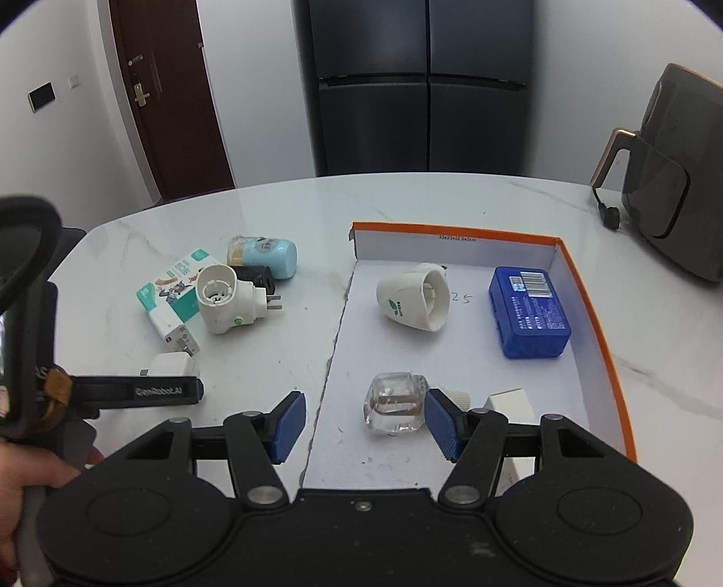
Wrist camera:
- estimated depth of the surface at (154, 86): 154 cm
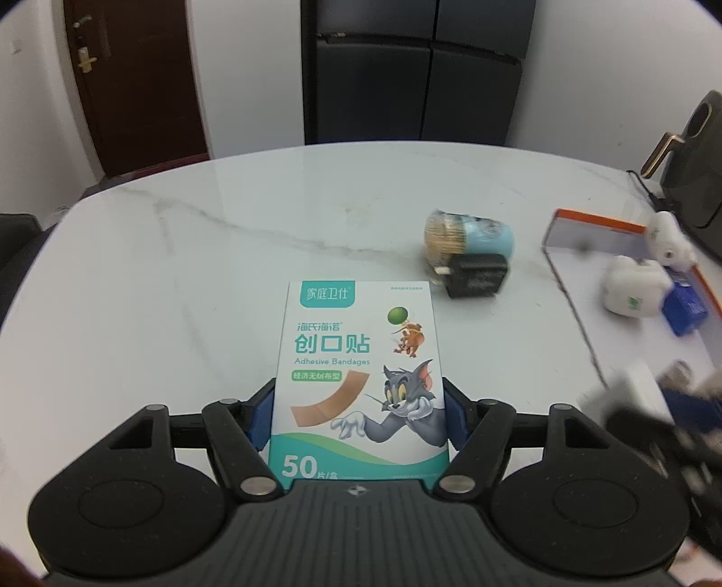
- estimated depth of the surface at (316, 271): 28 cm
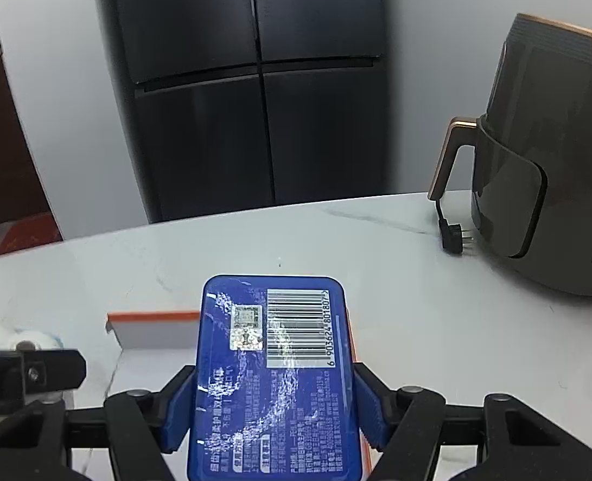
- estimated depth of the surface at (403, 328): 39 cm
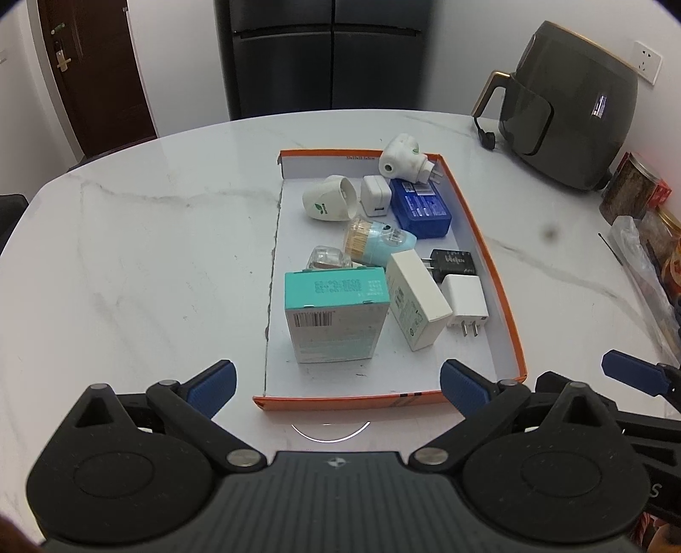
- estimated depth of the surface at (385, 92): 125 cm
